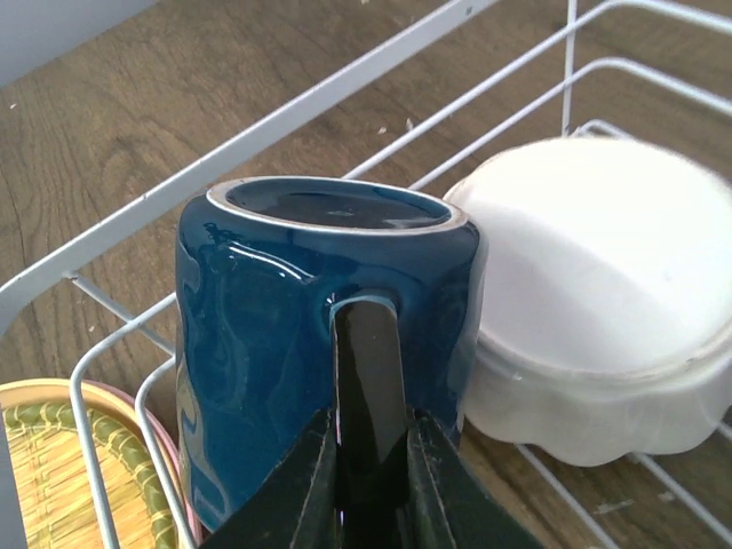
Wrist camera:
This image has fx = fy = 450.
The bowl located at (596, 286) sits 16 centimetres from the camera.
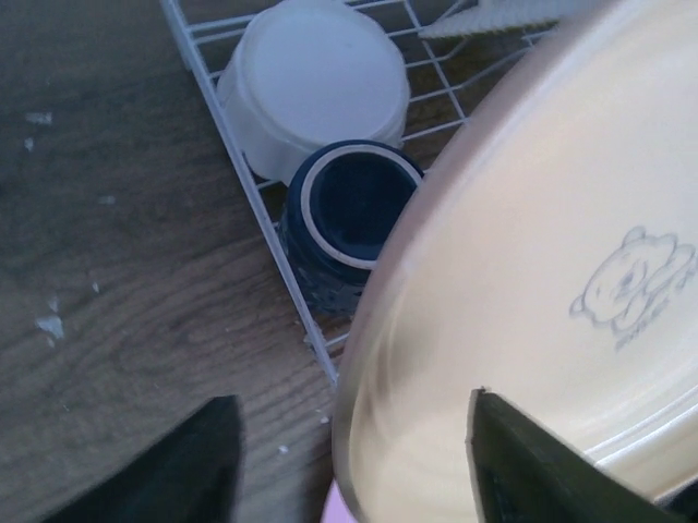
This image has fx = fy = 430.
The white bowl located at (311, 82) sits 28 centimetres from the camera.
